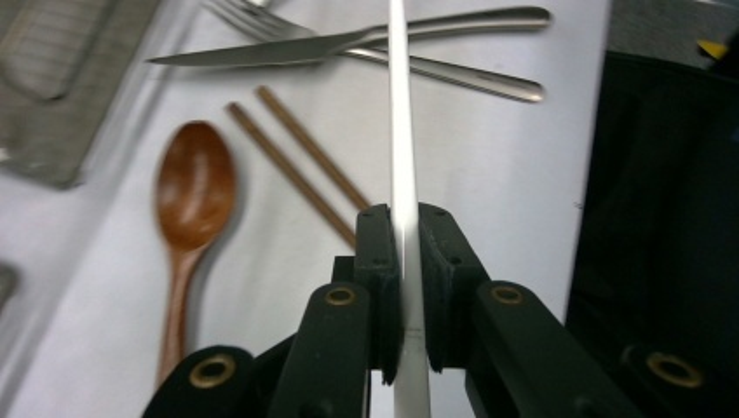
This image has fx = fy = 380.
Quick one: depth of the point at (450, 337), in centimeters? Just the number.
7.8

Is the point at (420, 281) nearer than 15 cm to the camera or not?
Yes.

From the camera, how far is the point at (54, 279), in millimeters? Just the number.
189

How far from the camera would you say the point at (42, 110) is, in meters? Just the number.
0.171

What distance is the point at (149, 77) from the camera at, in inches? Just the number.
8.6

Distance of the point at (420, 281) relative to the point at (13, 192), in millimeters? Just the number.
231

